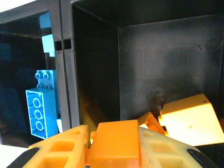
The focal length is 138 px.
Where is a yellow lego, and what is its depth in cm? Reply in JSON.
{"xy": [113, 143], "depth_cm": 7.8}
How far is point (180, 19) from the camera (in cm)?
12.5
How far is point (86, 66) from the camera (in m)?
0.107
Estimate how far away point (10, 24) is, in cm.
13.1
